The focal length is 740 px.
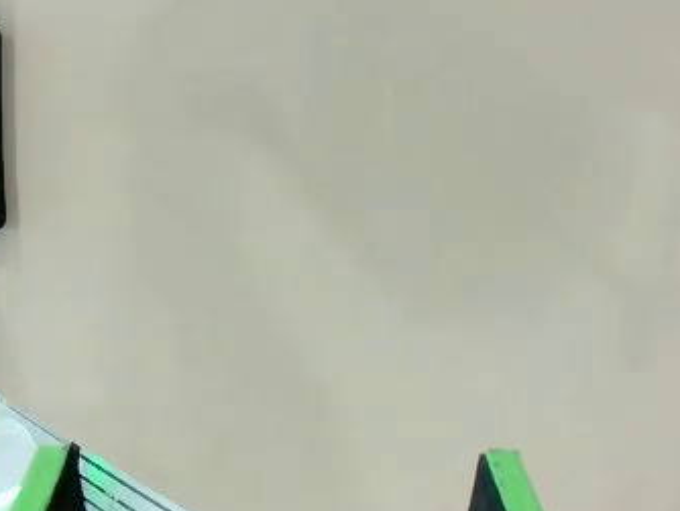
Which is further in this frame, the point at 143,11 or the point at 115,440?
the point at 115,440

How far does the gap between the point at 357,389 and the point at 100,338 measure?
0.222 m

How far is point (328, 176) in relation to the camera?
1.164ft

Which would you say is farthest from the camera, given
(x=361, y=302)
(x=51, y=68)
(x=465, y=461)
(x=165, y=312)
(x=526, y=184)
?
(x=51, y=68)

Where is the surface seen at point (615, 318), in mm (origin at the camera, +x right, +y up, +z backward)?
(111, -25, -278)

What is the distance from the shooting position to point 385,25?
0.323m

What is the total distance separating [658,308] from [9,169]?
0.489 meters

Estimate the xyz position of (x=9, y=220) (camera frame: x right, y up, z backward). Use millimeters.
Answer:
(-270, 29, -553)

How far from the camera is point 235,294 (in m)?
0.406

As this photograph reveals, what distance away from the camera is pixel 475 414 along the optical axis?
323 mm

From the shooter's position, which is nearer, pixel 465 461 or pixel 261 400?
pixel 465 461

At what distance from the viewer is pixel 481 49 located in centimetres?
29.7

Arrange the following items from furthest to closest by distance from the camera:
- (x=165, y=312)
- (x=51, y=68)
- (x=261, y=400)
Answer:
(x=51, y=68), (x=165, y=312), (x=261, y=400)

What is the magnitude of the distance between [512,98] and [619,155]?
0.052 m

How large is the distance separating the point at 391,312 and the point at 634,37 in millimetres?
167

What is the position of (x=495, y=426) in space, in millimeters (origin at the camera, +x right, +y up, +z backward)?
(71, -77, -318)

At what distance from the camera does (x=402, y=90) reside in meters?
0.323

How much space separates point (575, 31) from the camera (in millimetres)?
271

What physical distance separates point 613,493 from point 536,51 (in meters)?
0.187

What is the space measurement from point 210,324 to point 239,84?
141 mm

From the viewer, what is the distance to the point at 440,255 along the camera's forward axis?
324 mm

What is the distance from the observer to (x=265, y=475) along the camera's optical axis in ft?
1.352

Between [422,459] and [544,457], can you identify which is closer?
[544,457]
